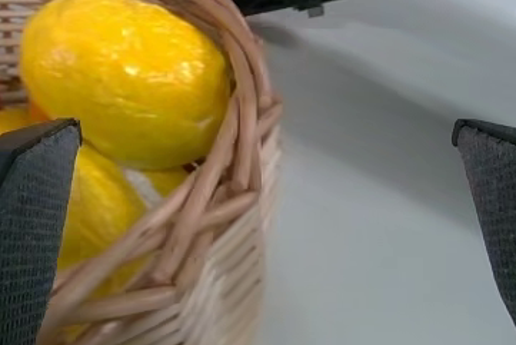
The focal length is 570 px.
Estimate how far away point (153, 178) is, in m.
0.19
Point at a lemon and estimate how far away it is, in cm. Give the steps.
Location: (113, 62)
Edge pixels: (87, 139), (164, 8)
Apparent size = √((164 − 87)² + (139 − 8)²) = 152 px
Real size ≈ 5.2 cm
Distance from the camera = focal length × real size ÷ apparent size = 570 × 5.2 ÷ 152 = 19.5 cm
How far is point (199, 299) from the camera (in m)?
0.14
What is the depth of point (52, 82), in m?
0.19
